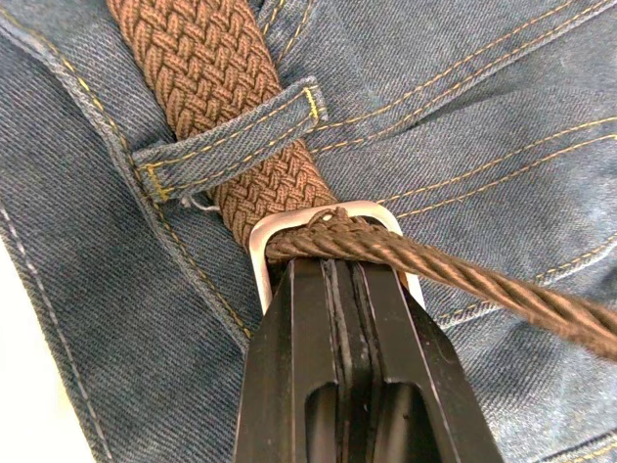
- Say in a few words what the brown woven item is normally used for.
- Holding up trousers
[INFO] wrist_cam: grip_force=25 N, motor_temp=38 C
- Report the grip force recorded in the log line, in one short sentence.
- The recorded grip force is 25 N.
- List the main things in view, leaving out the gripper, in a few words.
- Jeans, braided belt, buckle, twisted cord
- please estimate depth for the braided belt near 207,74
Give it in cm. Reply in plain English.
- I'd say 9.1 cm.
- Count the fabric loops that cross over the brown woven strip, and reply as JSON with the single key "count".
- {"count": 1}
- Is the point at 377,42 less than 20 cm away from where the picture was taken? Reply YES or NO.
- YES
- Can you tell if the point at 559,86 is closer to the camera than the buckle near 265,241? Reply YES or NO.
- NO
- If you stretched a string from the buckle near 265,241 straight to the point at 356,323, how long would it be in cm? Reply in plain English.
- Looks like 3.1 cm.
